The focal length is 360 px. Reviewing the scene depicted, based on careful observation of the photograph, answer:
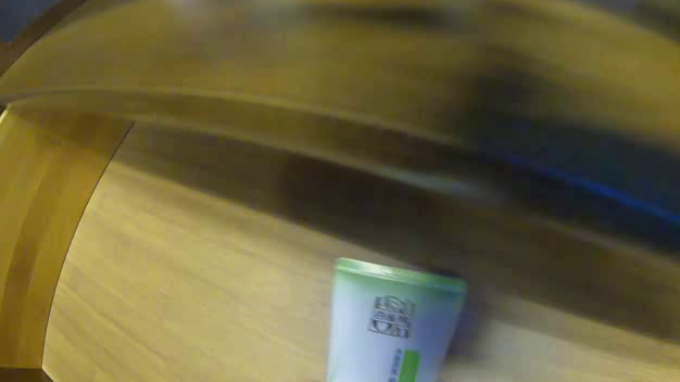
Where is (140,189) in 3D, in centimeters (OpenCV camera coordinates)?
(-11.4, -0.7, 18.1)

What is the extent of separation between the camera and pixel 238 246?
15.2cm

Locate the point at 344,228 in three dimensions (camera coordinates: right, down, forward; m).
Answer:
(0.002, 0.017, 0.144)

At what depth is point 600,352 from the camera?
0.101 meters

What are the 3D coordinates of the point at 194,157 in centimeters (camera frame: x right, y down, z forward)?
(-7.6, -2.3, 17.7)

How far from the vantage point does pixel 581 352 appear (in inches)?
4.06

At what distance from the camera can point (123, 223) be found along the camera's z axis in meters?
0.177

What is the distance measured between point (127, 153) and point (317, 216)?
14.0 cm

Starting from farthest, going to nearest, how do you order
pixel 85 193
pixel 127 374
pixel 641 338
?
pixel 85 193
pixel 127 374
pixel 641 338

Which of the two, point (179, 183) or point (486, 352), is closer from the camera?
point (486, 352)

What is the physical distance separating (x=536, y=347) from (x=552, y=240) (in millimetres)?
50

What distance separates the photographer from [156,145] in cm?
18.9

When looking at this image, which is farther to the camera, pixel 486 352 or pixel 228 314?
pixel 228 314

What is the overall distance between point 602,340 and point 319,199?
138 mm

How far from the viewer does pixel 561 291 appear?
11.3cm

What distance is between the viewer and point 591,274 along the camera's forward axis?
112mm

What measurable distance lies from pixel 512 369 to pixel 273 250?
113mm

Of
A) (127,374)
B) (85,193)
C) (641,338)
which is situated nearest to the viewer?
(641,338)

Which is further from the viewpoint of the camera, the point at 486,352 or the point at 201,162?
the point at 201,162

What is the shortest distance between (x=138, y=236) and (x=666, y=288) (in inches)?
10.20

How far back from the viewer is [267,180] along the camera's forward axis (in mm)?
159

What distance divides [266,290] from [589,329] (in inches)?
5.36

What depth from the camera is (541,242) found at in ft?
0.397
